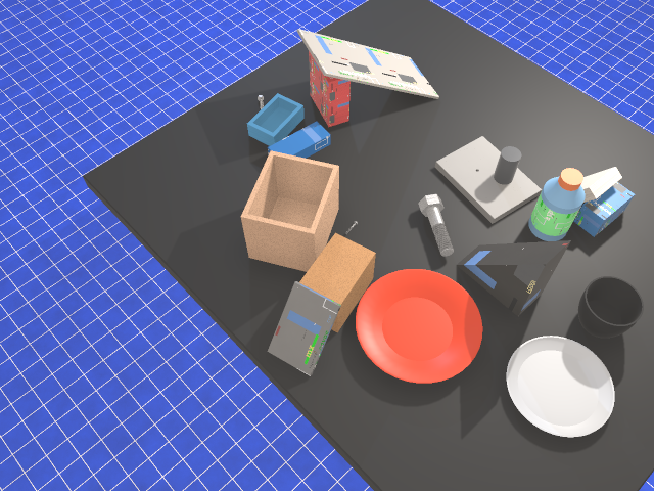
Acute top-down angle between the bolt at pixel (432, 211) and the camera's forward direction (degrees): 10
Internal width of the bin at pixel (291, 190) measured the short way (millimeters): 88
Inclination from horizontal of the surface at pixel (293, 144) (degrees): 0
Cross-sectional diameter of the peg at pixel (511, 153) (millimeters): 30
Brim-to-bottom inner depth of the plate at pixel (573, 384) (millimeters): 9
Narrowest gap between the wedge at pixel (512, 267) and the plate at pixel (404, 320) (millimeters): 32
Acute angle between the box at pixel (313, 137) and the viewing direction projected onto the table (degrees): 54
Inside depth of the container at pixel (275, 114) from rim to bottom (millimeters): 22
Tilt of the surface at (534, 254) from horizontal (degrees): 50
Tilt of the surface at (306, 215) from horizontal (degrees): 0
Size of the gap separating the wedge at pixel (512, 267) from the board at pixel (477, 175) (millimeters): 45
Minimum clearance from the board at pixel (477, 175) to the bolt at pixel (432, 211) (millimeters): 44
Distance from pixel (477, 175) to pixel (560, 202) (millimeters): 157
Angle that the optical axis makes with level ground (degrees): 57
